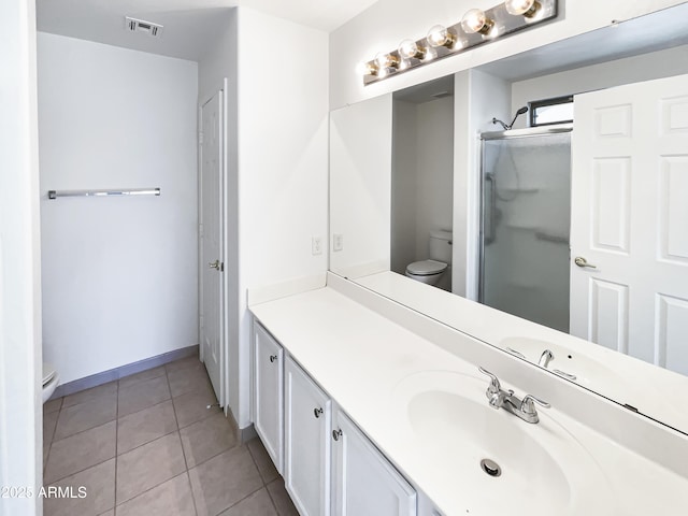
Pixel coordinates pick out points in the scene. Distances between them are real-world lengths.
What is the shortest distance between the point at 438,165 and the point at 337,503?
4.21ft

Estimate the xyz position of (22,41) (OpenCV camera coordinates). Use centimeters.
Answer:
(-86, -58, 96)

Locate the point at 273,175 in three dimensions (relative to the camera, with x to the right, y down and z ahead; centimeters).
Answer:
(-38, -44, 194)

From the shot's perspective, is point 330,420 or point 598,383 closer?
point 598,383

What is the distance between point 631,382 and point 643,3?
950 millimetres

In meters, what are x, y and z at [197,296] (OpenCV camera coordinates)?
(-1.19, 0.31, 2.92)

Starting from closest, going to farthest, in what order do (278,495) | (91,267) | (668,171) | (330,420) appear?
(668,171)
(330,420)
(278,495)
(91,267)

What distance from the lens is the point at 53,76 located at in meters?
2.19

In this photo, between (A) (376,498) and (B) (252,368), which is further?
(B) (252,368)

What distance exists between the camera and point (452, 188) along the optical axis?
4.67ft

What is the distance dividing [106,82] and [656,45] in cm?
283

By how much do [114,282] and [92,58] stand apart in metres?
1.47

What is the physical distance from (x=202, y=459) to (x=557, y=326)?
5.90 ft

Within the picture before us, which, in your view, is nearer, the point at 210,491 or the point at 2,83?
the point at 2,83

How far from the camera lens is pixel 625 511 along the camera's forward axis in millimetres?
722

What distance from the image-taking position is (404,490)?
33.5 inches

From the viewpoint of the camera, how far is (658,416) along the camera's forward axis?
87 cm

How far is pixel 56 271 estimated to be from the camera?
7.65ft

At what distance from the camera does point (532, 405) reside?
3.26ft

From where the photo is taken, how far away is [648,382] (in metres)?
0.93

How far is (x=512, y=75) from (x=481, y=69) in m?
0.13

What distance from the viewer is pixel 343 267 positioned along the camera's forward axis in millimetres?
2109

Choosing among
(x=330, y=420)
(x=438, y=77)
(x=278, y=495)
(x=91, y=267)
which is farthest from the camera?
(x=91, y=267)
